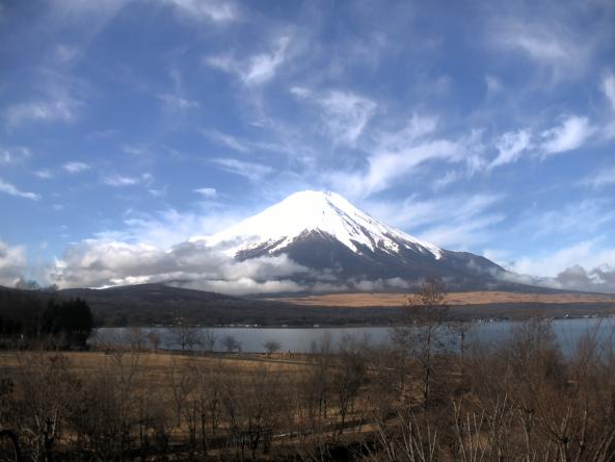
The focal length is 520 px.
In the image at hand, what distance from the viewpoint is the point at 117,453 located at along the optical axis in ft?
66.9

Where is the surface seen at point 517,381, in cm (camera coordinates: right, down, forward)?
(272, 195, 667)

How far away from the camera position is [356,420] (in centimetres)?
3369

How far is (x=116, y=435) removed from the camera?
19.9 m

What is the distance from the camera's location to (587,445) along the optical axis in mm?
6124

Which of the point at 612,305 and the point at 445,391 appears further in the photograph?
the point at 445,391

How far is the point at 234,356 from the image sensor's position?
6824 cm

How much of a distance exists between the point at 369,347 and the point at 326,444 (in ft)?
72.7

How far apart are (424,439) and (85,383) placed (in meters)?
15.8

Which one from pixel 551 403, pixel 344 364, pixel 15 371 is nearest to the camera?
pixel 551 403

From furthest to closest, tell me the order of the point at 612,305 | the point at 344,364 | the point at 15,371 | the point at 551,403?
the point at 344,364 > the point at 15,371 > the point at 612,305 > the point at 551,403

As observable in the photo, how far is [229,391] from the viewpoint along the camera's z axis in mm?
25889

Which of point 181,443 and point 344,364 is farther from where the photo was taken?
point 344,364

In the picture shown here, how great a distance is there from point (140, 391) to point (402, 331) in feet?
50.1

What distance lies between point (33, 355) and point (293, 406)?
595 inches

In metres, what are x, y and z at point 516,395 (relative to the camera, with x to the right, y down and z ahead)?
(2.36, 1.86, 5.81)

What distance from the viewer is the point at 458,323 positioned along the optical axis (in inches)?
1338

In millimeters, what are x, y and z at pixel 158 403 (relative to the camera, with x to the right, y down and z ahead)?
(-8084, 9344, 28200)

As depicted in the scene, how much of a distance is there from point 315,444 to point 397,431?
9.40 m

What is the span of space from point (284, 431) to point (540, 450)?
24152 millimetres

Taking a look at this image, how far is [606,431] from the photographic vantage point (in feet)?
18.3

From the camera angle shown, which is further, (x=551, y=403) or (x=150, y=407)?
(x=150, y=407)

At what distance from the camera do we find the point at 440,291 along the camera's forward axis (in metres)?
31.0
